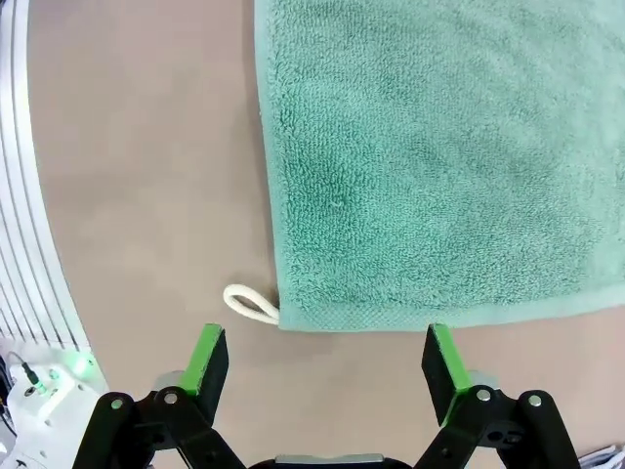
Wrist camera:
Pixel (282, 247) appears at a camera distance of 0.170 m.
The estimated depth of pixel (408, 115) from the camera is 0.147 m.
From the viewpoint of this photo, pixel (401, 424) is 0.218 m away.
